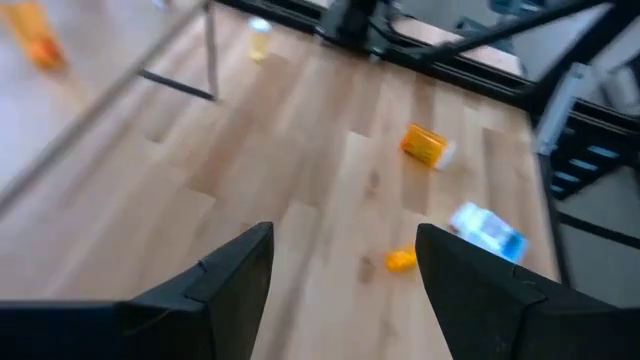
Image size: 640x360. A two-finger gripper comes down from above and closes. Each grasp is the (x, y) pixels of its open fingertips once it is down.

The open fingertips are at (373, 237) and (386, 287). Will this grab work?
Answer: No

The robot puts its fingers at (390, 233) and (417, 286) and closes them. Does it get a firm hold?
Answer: Yes

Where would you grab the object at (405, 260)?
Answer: [[374, 263], [419, 256]]

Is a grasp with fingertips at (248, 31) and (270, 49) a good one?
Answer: Yes

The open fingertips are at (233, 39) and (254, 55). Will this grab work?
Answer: No

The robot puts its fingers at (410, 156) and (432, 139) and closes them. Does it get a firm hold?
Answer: Yes

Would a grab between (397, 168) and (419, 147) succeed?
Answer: No

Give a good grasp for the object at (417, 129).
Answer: [[400, 132], [448, 164]]

